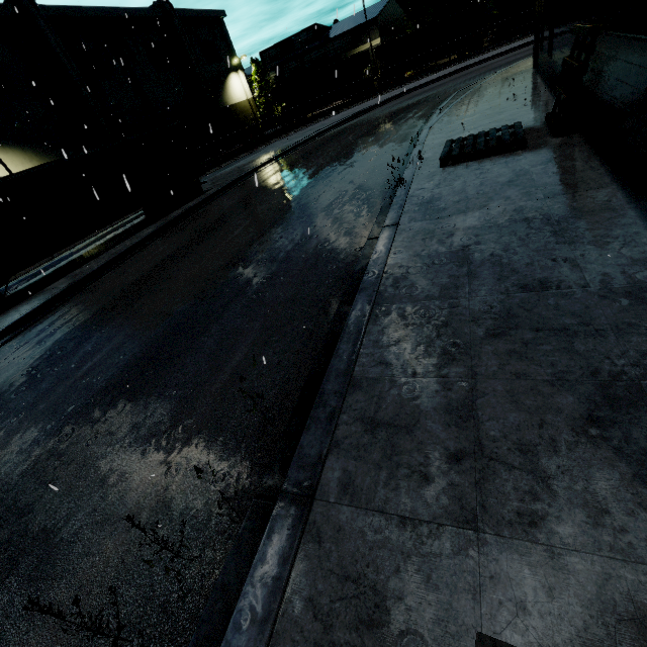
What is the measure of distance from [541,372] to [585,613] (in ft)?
5.78

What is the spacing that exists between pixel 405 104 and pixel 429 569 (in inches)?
1122

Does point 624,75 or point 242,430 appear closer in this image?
point 242,430

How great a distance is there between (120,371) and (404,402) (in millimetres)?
5425

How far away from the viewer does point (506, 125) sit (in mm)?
9008

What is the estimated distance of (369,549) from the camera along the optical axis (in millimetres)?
2322

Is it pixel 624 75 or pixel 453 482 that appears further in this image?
pixel 624 75

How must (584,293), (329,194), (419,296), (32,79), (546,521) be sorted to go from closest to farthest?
1. (546,521)
2. (584,293)
3. (419,296)
4. (329,194)
5. (32,79)

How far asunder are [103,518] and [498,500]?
4013 mm

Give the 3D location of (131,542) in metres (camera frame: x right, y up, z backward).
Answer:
(-1.93, -2.20, -3.25)

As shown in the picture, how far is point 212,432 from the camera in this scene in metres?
4.09

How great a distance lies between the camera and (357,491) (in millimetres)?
2670

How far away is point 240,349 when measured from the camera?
17.6 feet

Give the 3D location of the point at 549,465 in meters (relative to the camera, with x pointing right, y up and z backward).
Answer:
(1.66, -1.04, -2.38)

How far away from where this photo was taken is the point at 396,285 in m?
4.89

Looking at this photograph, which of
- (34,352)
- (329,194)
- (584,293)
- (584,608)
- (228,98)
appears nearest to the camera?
(584,608)

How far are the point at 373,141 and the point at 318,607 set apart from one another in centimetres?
1833

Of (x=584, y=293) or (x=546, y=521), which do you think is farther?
(x=584, y=293)

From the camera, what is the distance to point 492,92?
14969mm

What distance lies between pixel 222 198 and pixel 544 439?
18.0m

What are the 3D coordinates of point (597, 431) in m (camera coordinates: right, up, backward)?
(2.08, -0.82, -2.46)

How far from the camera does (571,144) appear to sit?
7090 mm

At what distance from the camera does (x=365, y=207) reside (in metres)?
8.91
